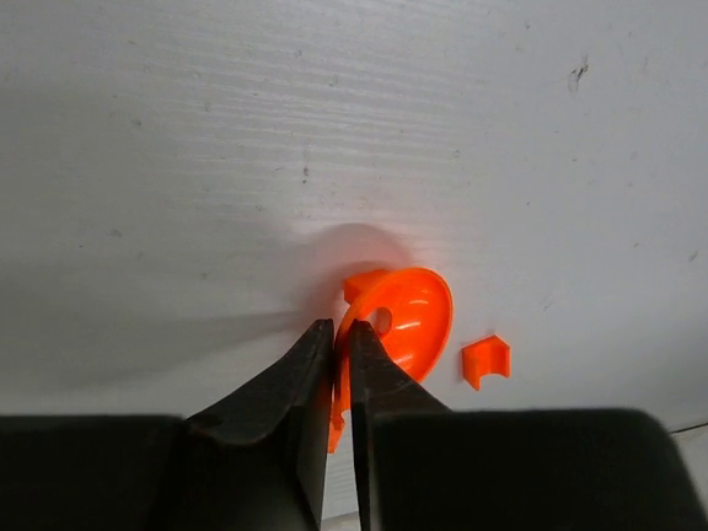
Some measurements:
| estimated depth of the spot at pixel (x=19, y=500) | 3 cm |
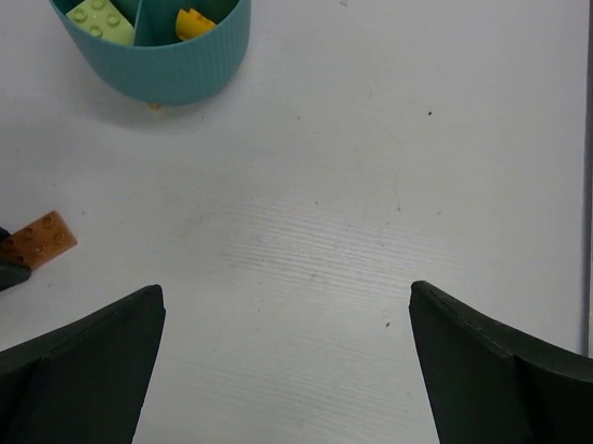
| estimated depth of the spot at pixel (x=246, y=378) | 33 cm |
